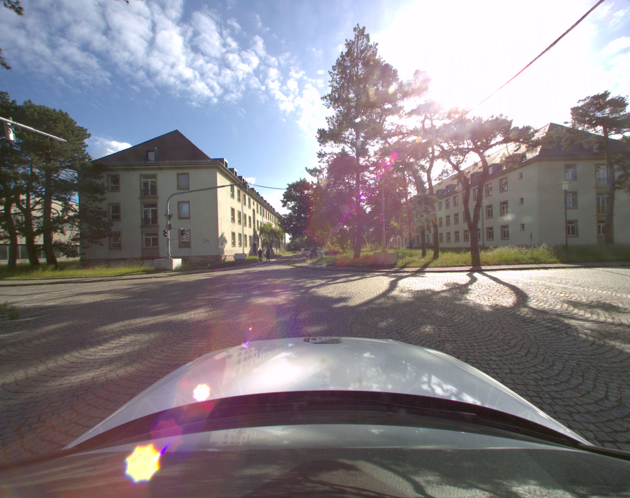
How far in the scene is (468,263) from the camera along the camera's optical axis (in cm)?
1617

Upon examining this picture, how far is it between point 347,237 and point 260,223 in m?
24.3

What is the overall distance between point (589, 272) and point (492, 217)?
99.5 ft

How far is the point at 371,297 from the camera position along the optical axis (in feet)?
24.0

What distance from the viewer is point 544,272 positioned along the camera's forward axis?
11.7 m

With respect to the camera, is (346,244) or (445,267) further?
(346,244)

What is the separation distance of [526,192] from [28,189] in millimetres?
54008

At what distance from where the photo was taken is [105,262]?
94.2ft

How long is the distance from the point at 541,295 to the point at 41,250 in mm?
34411

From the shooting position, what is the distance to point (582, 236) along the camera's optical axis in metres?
29.5

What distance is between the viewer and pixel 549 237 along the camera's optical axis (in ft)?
96.7

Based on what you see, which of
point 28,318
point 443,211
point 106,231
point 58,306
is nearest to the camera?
point 28,318

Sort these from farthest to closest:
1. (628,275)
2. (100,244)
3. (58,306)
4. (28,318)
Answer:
(100,244)
(628,275)
(58,306)
(28,318)

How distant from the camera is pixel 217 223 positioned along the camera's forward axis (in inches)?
1133

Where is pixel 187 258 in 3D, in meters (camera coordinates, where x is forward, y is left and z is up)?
(28.69, 16.03, -1.26)

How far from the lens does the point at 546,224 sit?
29.5 m

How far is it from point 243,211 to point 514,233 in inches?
1610

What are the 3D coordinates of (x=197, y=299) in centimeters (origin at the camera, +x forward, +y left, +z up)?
(756, 391, -165)

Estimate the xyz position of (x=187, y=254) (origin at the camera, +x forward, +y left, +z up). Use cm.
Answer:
(2871, 1604, -85)

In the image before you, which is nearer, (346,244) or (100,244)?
(100,244)

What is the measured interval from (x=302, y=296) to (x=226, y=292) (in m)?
3.05

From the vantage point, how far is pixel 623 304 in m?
5.77
